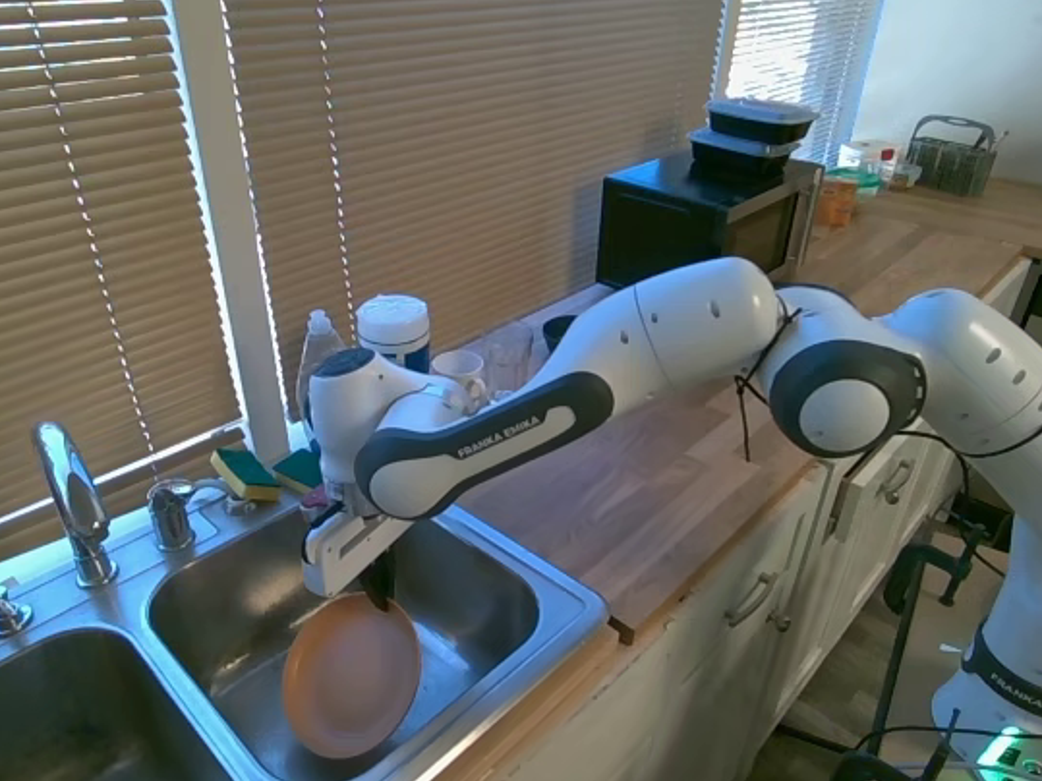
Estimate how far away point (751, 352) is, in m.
0.708
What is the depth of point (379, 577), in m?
0.951
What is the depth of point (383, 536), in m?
0.927
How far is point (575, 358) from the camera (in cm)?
70.9
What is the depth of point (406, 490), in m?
0.731
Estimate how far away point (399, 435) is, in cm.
73.6
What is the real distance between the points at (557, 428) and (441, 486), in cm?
12.3
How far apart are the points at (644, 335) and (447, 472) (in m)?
0.221
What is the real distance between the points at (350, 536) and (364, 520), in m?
0.024
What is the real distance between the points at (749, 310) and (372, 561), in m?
0.518
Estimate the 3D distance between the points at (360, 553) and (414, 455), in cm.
22.6
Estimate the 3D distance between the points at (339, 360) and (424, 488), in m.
0.186
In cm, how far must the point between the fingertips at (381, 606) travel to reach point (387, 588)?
3.3
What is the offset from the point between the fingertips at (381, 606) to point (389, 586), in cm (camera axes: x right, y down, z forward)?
1.1, -2.8, -1.5
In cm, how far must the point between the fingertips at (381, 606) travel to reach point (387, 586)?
3.6
